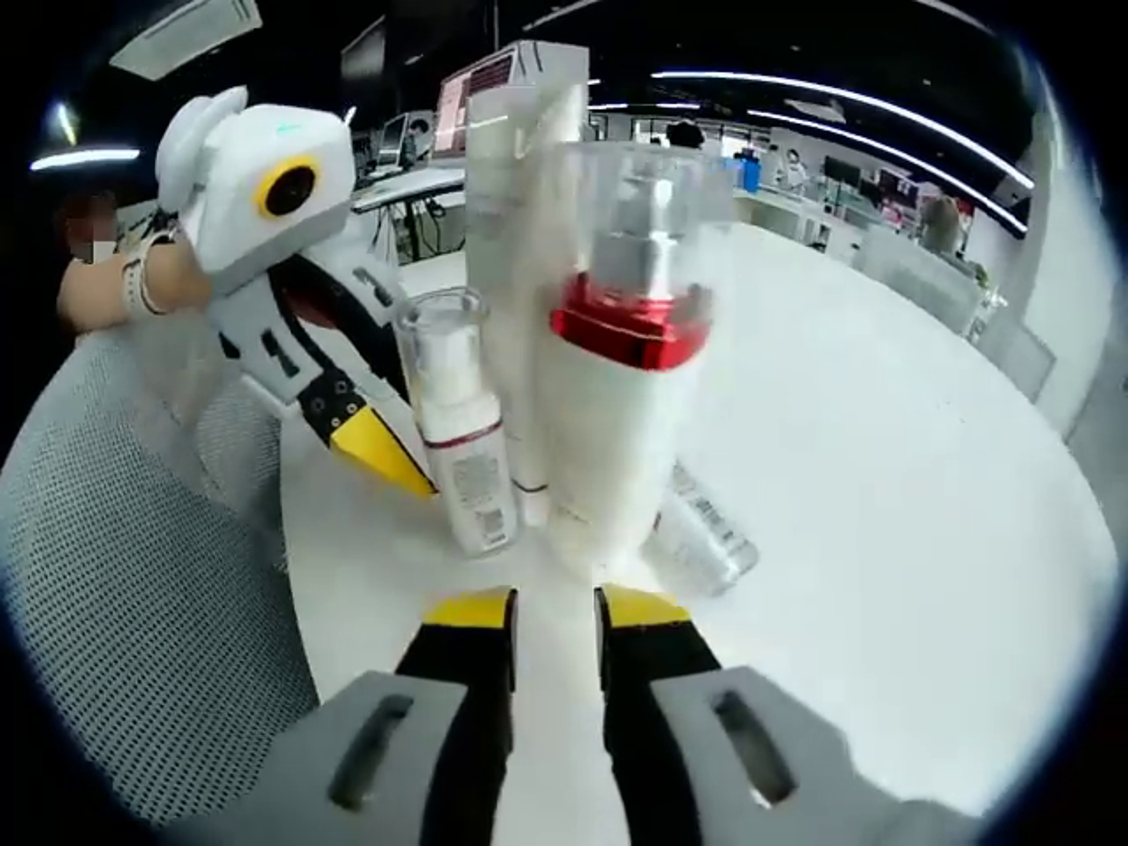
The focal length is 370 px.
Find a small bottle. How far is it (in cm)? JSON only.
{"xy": [452, 423], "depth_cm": 11.4}
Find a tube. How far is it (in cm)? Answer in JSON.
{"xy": [512, 194], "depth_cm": 8.9}
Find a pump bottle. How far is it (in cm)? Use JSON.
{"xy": [617, 371], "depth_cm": 8.5}
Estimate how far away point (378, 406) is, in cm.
25.6
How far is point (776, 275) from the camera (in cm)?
51.3
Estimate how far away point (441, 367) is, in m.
0.102
